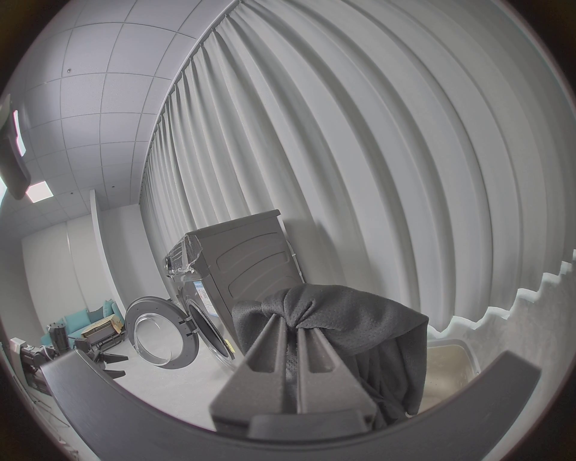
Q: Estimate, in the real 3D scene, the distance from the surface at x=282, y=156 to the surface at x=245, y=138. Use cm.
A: 32.5 cm
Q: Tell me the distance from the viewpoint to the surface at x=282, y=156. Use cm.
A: 79.2 cm
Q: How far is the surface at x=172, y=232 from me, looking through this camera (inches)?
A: 73.0 in
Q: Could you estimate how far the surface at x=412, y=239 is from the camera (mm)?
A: 558 mm
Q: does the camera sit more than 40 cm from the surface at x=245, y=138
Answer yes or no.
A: yes
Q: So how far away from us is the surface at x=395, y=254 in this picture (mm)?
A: 566 mm
